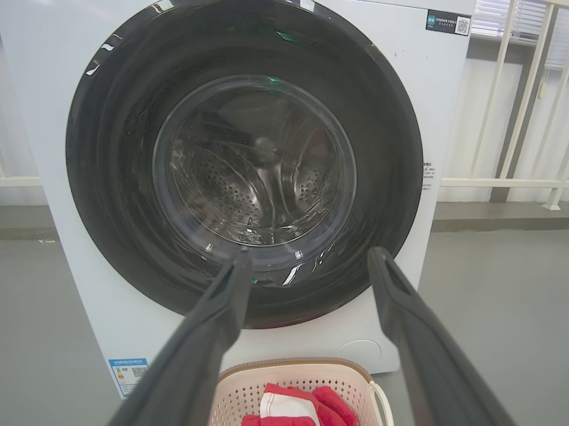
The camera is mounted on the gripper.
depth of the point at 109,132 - 39 cm
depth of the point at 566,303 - 83 cm
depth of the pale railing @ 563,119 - 122 cm
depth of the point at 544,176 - 133 cm
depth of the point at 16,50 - 36 cm
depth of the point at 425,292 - 87 cm
